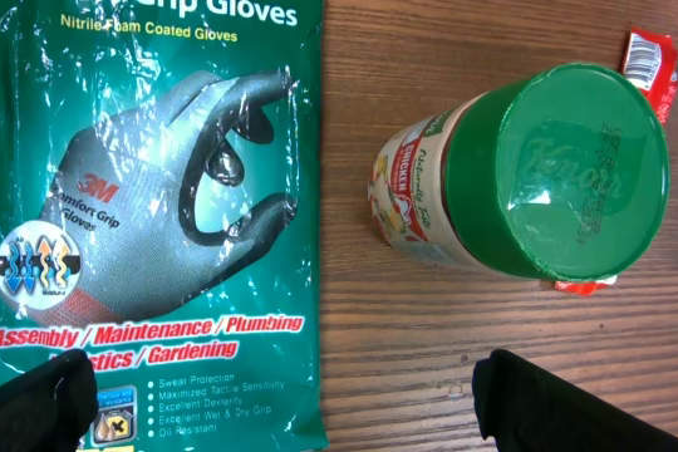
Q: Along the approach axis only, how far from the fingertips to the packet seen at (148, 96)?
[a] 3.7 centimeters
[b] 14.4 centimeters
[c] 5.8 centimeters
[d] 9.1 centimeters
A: [d] 9.1 centimeters
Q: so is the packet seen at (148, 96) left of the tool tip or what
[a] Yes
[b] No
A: [a] Yes
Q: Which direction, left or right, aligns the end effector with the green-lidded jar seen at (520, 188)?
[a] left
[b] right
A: [b] right
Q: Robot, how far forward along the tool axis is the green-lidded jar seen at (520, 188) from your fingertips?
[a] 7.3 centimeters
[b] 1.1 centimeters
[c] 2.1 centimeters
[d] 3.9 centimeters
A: [d] 3.9 centimeters
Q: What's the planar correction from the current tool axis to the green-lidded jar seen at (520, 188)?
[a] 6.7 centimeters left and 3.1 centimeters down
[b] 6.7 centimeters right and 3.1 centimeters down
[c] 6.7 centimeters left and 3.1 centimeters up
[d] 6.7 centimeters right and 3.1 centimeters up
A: [d] 6.7 centimeters right and 3.1 centimeters up
